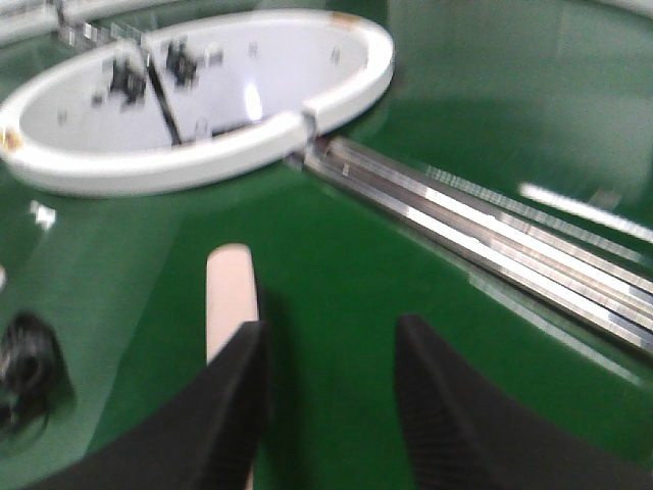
Query: Depth estimate for the surface at (193, 339), please.
[A] 16.1 cm [B] 26.4 cm [C] 43.2 cm [D] 70.7 cm
Result: [C] 43.2 cm
Query: Measure how far the surface at (247, 409) and the surface at (153, 427) are from each other.
[A] 1.0 cm [B] 4.8 cm [C] 0.5 cm [D] 2.2 cm
Result: [D] 2.2 cm
Query: the depth at the surface at (129, 110)?
[A] 103.2 cm [B] 49.4 cm
Result: [A] 103.2 cm
Query: Which is the closer of the two, the surface at (247, 409) or the surface at (347, 362)?
[A] the surface at (347, 362) [B] the surface at (247, 409)
Result: [B] the surface at (247, 409)
